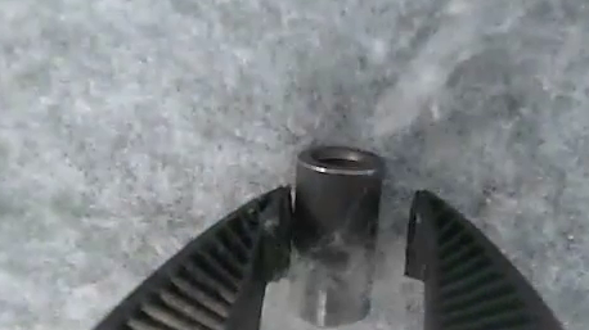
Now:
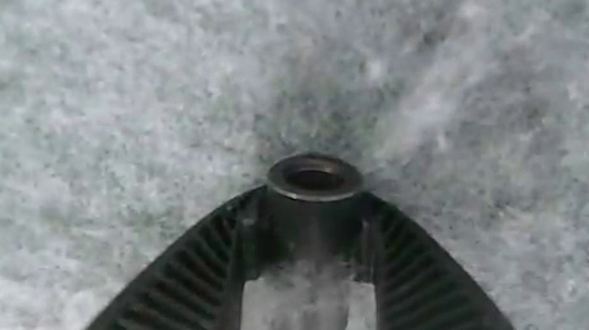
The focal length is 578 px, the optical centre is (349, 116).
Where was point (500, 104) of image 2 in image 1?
[484, 95]
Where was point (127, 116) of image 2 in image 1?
[146, 106]
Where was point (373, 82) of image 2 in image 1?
[372, 75]
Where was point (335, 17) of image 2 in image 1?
[340, 15]
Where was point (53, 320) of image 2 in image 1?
[53, 316]
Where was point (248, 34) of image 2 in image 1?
[263, 30]
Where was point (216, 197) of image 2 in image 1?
[224, 186]
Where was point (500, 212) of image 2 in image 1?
[488, 199]
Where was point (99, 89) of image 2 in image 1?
[122, 80]
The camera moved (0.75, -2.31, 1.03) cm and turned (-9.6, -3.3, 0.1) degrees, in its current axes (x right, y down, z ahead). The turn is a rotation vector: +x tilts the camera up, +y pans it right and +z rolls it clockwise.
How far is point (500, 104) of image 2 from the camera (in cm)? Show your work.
In image 1: (484, 95)
Lens distortion: small
With the camera's turn undone = (484, 95) rotated by (9.6, 3.3, -0.1) degrees = (523, -5)
Parallax in y = -5 − 104 = -109 px
Pixels from centre = -5 − 116 = -121 px
Depth = (focal length × move down − pixels from centre × move ahead) ÷ parallax = (578 × (-2.31) − (-121) × 1.03) ÷ (-109) = (-1335.18 − (-124.63)) ÷ (-109) = -1210.55 ÷ (-109) = 11.1 cm
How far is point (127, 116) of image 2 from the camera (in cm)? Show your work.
In image 1: (146, 106)
Lens distortion: small
With the camera's turn undone = (146, 106) rotated by (9.6, 3.3, -0.1) degrees = (180, 9)
Parallax in y = 9 − 116 = -107 px
Pixels from centre = 9 − 116 = -107 px
Depth = (focal length × move down − pixels from centre × move ahead) ÷ parallax = (578 × (-2.31) − (-107) × 1.03) ÷ (-107) = (-1335.18 − (-110.21)) ÷ (-107) = -1224.97 ÷ (-107) = 11.4 cm
